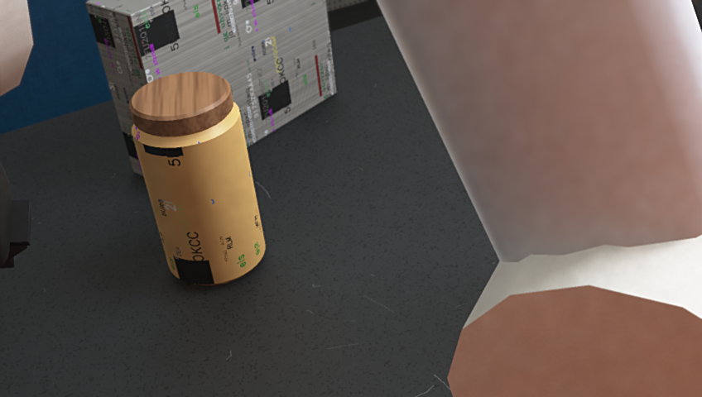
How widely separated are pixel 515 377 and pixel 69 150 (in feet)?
2.110

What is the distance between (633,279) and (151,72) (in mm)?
515

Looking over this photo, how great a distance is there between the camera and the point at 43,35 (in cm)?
181.4

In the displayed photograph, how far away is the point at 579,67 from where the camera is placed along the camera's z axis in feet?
0.664

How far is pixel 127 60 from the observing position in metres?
0.662

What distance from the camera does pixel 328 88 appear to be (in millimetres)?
826

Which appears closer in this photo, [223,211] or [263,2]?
[223,211]

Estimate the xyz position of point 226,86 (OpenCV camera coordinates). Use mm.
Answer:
(-82, -74, 556)

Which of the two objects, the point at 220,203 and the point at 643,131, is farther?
the point at 220,203

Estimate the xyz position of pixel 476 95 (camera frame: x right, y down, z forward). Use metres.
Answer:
(0.032, -0.026, 0.214)

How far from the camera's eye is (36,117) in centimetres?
188.8

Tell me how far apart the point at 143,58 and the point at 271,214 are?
0.156 meters

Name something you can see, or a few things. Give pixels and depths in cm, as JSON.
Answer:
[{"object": "box", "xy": [224, 43], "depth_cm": 70.6}, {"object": "jar", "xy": [198, 176], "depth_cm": 54.9}]

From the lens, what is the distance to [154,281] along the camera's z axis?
0.617 m

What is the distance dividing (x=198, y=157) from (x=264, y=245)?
10.9 centimetres

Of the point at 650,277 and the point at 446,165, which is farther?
the point at 446,165

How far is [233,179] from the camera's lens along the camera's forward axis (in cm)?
56.5

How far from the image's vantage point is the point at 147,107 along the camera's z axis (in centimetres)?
54.2
